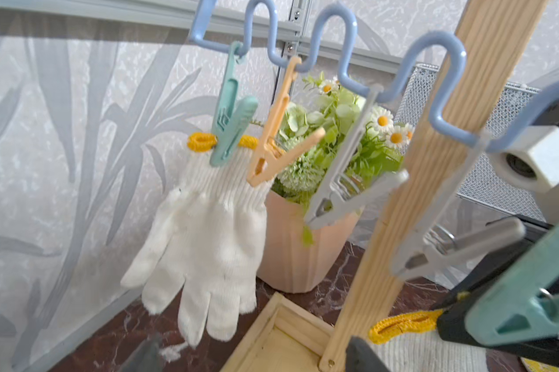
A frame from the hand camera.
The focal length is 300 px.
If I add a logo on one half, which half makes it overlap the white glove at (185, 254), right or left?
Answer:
left
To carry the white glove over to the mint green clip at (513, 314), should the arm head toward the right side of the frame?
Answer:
yes
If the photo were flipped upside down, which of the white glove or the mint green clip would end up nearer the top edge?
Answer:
the mint green clip
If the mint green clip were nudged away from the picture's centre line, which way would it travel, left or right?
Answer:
right
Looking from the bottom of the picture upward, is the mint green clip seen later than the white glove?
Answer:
no
